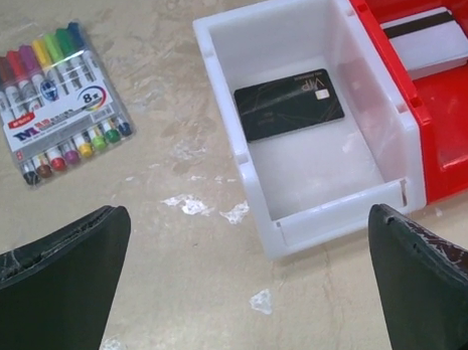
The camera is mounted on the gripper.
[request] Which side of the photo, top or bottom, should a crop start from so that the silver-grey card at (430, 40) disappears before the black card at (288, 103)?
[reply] Top.
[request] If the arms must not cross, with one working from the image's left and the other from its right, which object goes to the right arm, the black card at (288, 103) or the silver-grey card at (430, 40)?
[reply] The silver-grey card.
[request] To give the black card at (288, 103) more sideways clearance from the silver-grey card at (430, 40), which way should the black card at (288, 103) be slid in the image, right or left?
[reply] Left.
